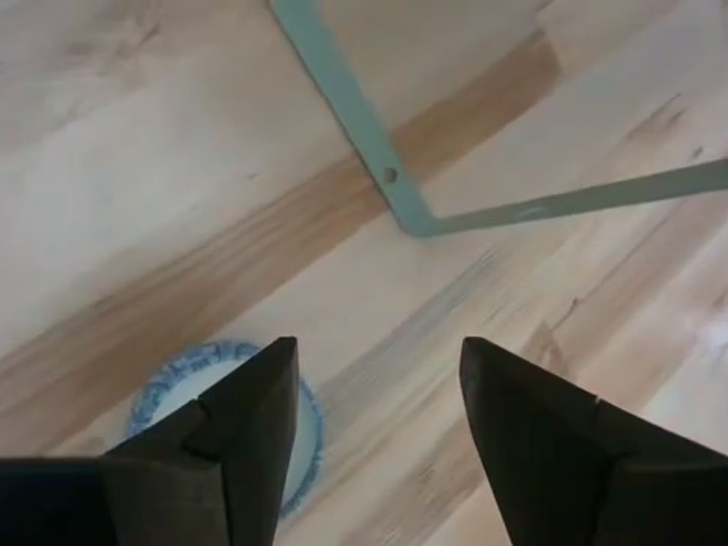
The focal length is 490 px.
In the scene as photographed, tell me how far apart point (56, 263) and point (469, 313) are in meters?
0.202

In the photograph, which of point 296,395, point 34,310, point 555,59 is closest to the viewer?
point 296,395

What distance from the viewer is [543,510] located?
2.92 inches

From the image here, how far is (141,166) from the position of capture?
0.201 m

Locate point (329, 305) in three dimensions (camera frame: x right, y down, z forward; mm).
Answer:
(-17, 16, 237)

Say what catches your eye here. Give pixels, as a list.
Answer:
- blue-rimmed white cup (302, 445)

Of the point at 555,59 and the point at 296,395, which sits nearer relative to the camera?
the point at 296,395

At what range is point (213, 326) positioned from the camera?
0.210 metres

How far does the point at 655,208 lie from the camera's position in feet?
1.032

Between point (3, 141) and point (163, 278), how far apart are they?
0.078m

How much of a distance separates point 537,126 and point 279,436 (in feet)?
0.828

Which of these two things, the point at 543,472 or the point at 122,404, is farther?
the point at 122,404

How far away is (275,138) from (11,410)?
155 mm

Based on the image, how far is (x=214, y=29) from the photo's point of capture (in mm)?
219

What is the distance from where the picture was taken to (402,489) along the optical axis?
0.250 meters

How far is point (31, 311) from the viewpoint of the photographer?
0.178 m

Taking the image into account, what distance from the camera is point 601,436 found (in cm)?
6.4

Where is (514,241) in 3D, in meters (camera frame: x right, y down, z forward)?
(0.089, -0.018, 0.296)
